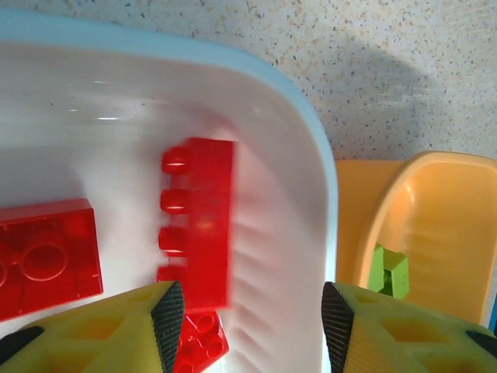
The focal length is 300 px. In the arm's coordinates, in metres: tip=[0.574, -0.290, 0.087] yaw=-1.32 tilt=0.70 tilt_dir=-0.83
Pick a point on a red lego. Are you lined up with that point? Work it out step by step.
Red lego: pixel (49, 252)
Where the gripper would land, going straight down: (199, 258)
Gap right in the image ≈ -0.050 m
Gap up in the image ≈ 0.012 m
Image right, in the arm's axes = (cos(yaw), sin(yaw)) = (cos(-1.32), sin(-1.32)) = (0.248, -0.969)
Image up, in the arm's axes = (-sin(yaw), cos(yaw)) = (0.969, 0.248)
Move = gap right × image right + gap up × image up = -0.050 × (0.248, -0.969) + 0.012 × (0.969, 0.248) = (-0.001, 0.051) m
Target = tip + move = (0.574, -0.290) + (-0.001, 0.051) = (0.573, -0.239) m
Distance to move = √((-0.001)² + 0.051²) = 0.051 m
Lined up (within 0.02 m)? 0.051 ≥ 0.02, so no
